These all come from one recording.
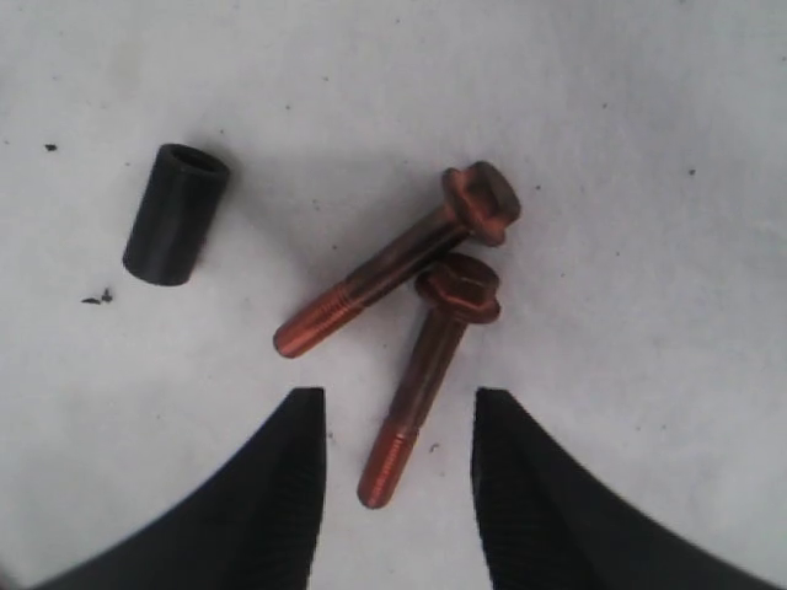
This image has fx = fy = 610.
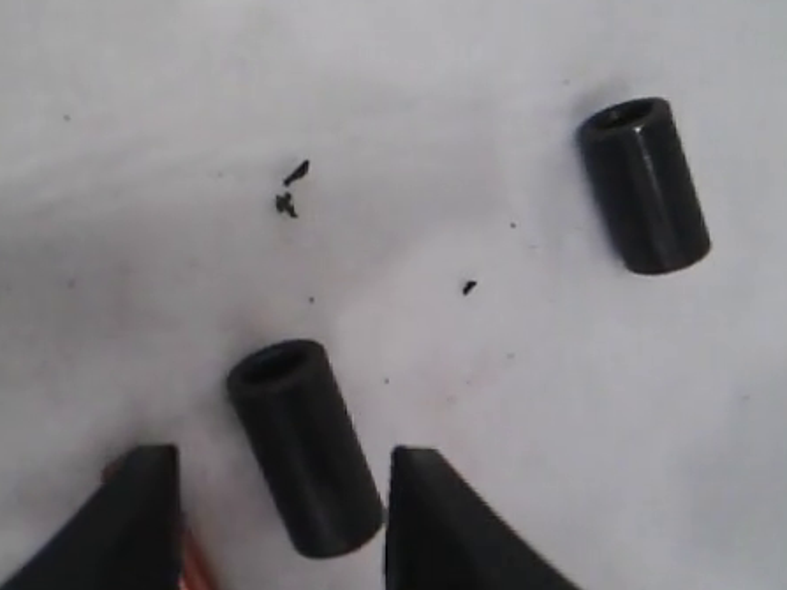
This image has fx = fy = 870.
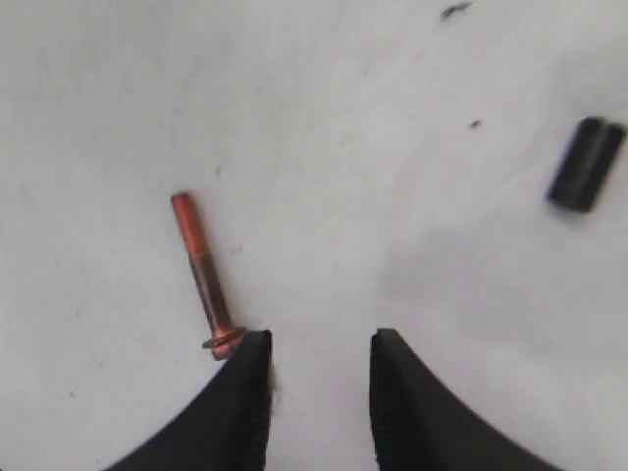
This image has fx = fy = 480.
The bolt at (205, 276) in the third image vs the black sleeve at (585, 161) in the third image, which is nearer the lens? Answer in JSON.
{"answer": "black sleeve"}

